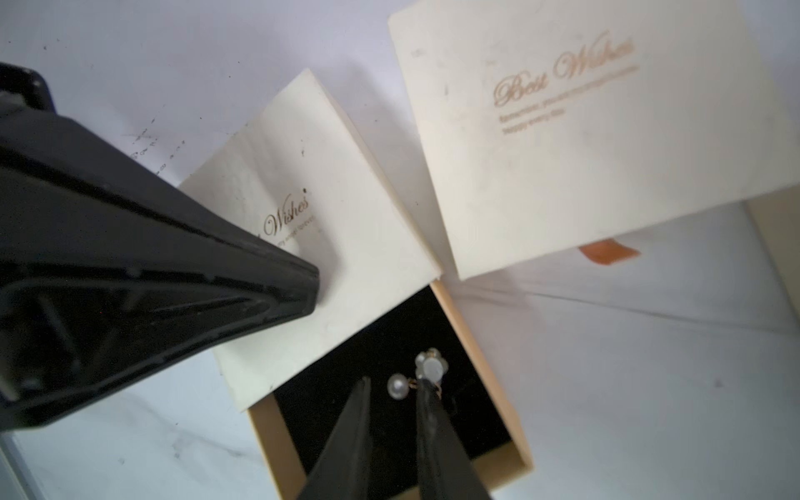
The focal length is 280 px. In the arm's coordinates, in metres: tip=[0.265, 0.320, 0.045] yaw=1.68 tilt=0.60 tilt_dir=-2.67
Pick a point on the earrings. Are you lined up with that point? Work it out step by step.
Earrings: pixel (430, 368)
Spot straight below the gripper: (398, 392)
Offset right in the picture ≈ 0.012 m
Offset up in the picture ≈ 0.009 m
Picture right, in the arm's axes = (cos(yaw), sin(yaw)) = (cos(1.68), sin(1.68)) = (-0.109, 0.994)
Picture up, in the arm's axes = (-sin(yaw), cos(yaw)) = (-0.994, -0.109)
Move = offset right * picture right + offset up * picture up = 0.012 * (-0.109, 0.994) + 0.009 * (-0.994, -0.109) = (-0.010, 0.011) m
New position = tip + move = (0.265, 0.320) + (-0.010, 0.011) = (0.255, 0.331) m
Length of the move = sqrt((-0.010)^2 + 0.011^2) = 0.015 m
Lined up (within 0.02 m)? 0.015 < 0.02, so yes
